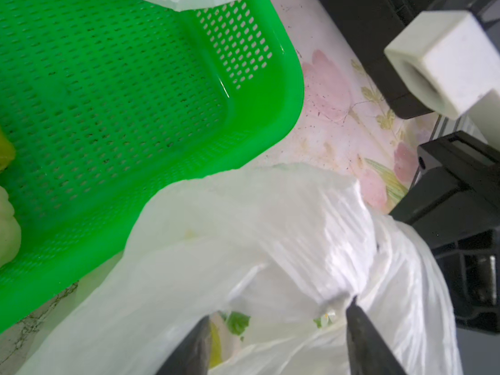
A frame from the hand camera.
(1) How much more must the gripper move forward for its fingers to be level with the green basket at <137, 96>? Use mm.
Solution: 233 mm.
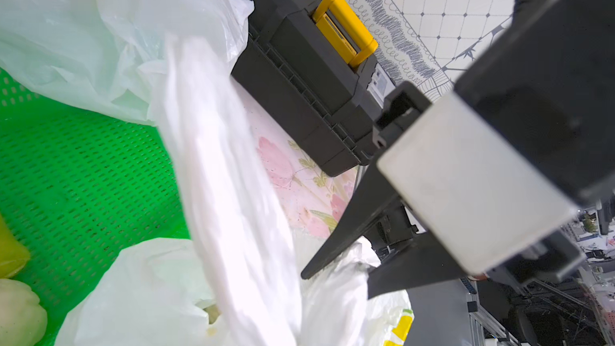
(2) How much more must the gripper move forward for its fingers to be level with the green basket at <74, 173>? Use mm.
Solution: 227 mm.
